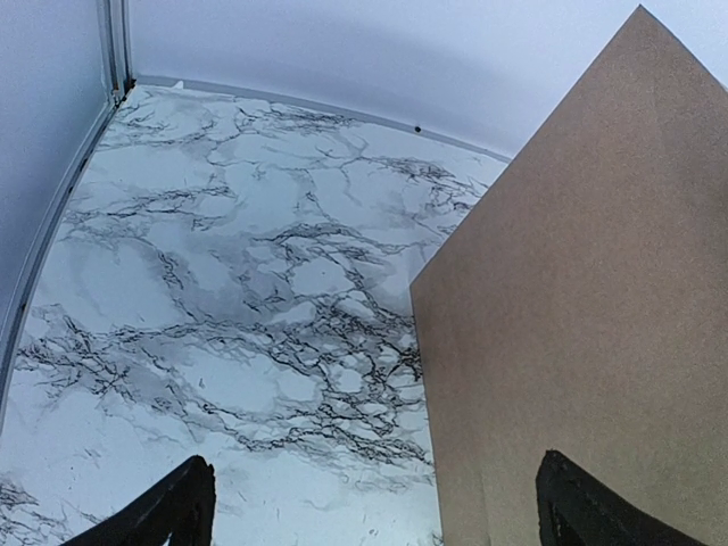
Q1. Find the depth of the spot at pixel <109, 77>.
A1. ~385 mm.

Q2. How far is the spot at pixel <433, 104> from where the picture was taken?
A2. ~499 mm.

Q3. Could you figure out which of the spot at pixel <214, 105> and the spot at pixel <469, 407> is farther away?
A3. The spot at pixel <214, 105>.

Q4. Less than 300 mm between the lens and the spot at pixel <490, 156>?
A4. No.

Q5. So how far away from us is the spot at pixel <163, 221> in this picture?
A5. ~323 mm.

